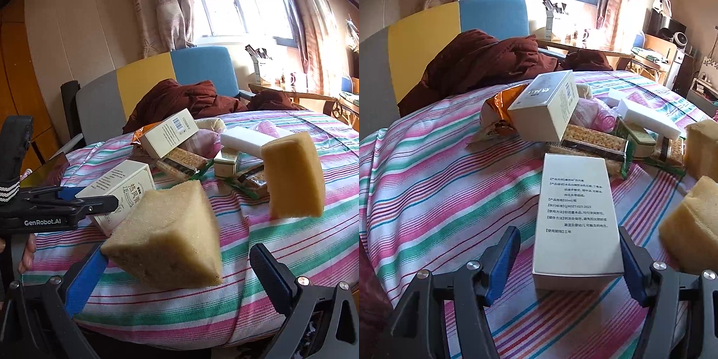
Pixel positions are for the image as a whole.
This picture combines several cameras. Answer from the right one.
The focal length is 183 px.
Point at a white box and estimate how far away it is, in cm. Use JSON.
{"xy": [577, 210], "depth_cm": 11.2}
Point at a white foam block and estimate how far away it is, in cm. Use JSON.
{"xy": [648, 118], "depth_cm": 23.0}
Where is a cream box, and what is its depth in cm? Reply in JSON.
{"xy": [546, 106], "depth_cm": 16.9}
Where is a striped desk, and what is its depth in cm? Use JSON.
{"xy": [430, 180], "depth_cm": 17.4}
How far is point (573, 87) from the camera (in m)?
0.23
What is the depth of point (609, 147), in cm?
21.1
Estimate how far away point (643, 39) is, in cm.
146.3
